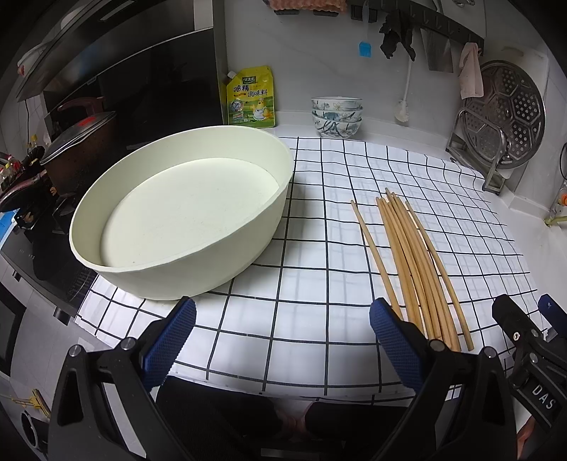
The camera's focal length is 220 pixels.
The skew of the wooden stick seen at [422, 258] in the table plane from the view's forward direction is 15°.
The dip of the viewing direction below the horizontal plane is 45°.
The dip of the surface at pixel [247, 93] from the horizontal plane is 72°.
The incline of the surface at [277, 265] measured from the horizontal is 0°.
